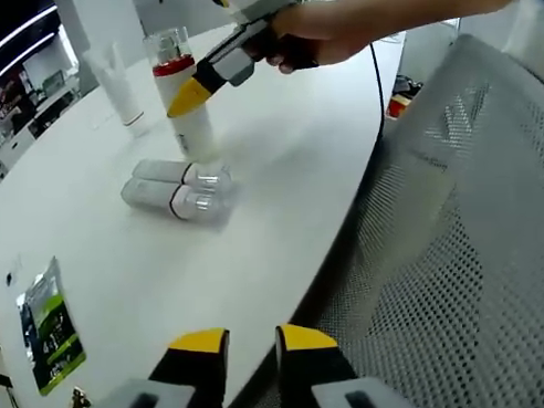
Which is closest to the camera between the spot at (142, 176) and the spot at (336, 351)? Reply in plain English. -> Going with the spot at (336, 351).
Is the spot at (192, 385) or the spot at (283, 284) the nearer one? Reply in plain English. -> The spot at (192, 385), it seems.
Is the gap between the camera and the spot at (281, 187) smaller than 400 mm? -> Yes
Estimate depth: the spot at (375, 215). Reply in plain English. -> I'd say 203 mm.
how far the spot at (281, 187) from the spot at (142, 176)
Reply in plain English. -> The distance is about 155 mm.
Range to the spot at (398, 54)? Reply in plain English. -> Approximately 577 mm.
